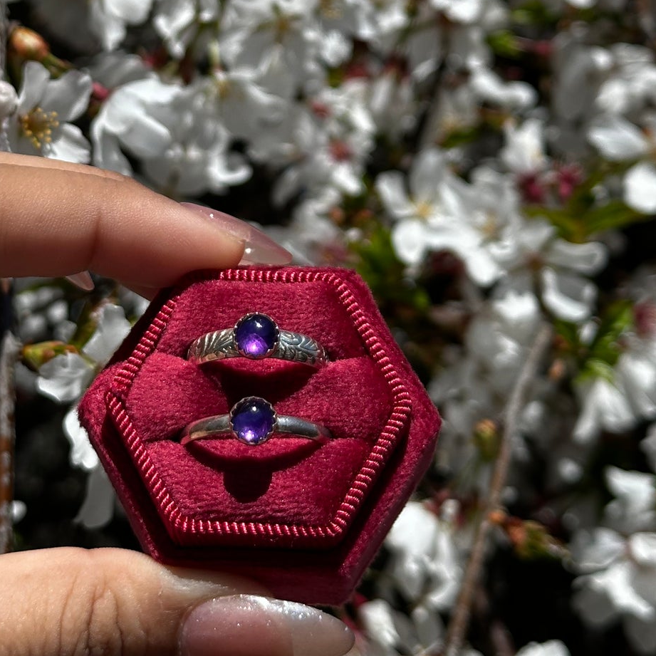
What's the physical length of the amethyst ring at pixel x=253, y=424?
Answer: 1.8 centimeters
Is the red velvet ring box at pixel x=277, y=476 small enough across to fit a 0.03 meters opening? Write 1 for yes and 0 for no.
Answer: 0
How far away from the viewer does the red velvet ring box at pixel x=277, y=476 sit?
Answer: 17.1 centimeters
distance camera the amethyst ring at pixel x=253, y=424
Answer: 16.7 centimeters
